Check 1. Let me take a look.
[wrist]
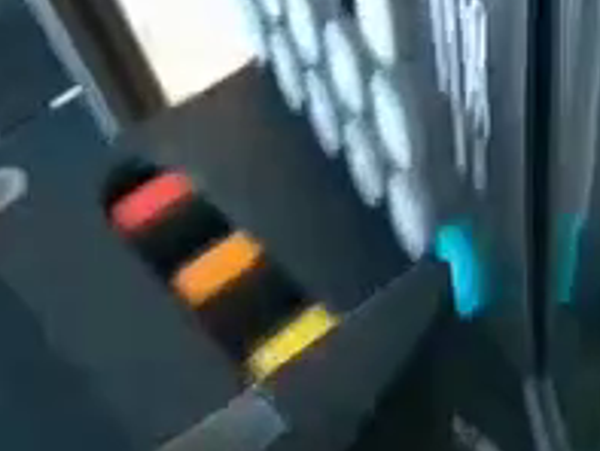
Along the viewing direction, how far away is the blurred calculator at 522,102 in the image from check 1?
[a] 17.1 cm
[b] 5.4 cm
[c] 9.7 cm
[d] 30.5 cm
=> [c]
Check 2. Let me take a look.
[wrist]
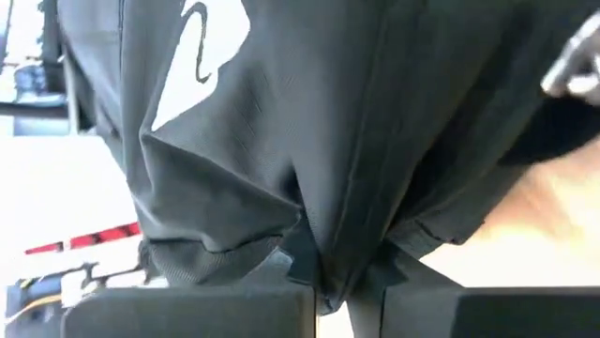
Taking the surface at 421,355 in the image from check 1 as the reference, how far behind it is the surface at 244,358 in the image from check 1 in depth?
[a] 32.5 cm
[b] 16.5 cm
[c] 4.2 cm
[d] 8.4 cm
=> [d]
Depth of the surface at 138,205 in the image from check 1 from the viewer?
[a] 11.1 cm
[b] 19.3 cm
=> [b]
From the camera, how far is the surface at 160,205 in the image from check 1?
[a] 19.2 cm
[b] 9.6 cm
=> [a]
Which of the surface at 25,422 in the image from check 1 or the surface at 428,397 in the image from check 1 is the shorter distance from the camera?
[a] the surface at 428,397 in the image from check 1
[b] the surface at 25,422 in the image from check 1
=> [a]
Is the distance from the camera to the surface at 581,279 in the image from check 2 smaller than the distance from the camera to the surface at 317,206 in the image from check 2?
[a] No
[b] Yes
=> [a]
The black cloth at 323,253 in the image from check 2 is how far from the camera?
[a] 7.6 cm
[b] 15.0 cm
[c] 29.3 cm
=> [a]
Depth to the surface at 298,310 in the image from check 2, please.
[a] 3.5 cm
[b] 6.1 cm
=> [a]
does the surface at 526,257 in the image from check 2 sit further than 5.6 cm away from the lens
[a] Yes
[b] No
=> [a]
